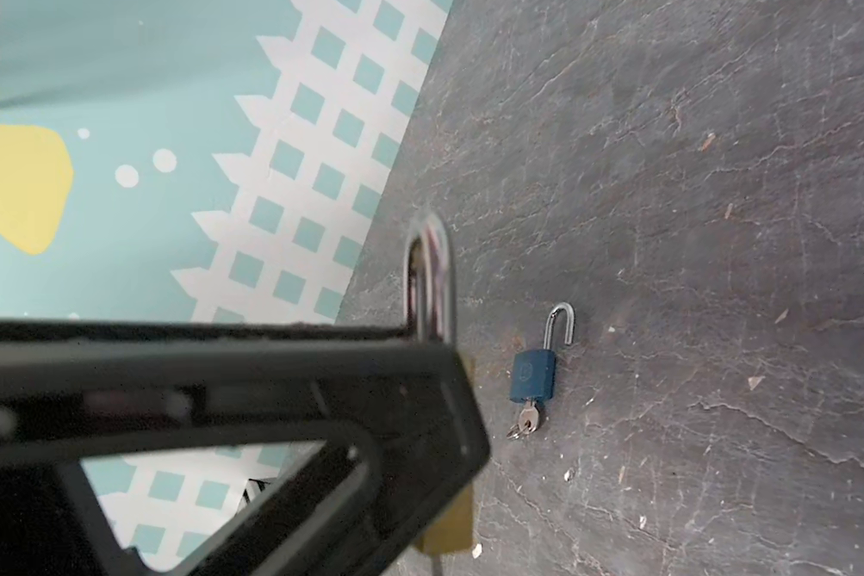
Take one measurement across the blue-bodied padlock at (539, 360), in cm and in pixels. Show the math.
Actual size ≈ 7.3 cm
Edge pixels: (511, 437), (561, 302)
Apparent size = √((561 - 511)² + (437 - 302)²) = 144 px
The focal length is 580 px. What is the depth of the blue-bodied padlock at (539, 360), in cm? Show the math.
Depth = focal length · actual size / apparent size = 580 · 7.3 / 144 = 29.4 cm
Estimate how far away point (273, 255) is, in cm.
64.0
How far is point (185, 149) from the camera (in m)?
0.581
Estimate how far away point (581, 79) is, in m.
0.362
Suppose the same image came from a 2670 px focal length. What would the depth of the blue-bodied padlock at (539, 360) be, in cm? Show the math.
Depth = focal length · actual size / apparent size = 2670 · 7.3 / 144 = 135.4 cm
